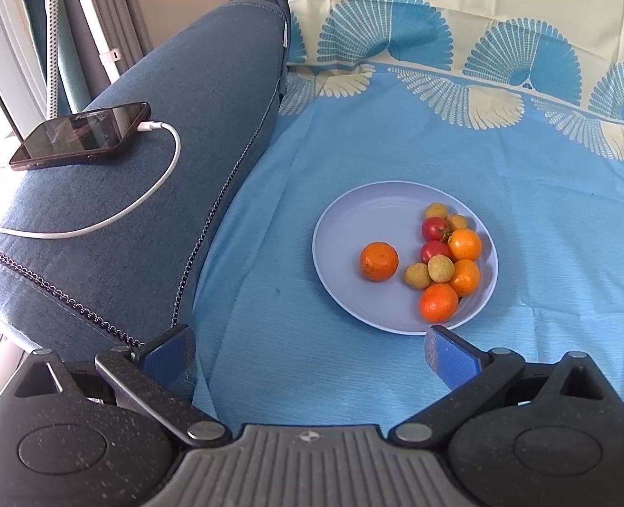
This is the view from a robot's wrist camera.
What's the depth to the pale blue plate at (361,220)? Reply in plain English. I'd say 388 mm.
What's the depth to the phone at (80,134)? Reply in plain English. I'd say 261 mm.
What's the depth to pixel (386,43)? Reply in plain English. I'd say 541 mm.
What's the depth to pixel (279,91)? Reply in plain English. I'd say 575 mm.
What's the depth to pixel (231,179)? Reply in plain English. I'd say 415 mm.
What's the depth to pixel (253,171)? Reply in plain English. I'd say 437 mm.
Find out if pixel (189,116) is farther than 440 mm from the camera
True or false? False
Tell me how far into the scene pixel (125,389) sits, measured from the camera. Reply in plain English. Pixel (125,389) sits about 72 mm away.
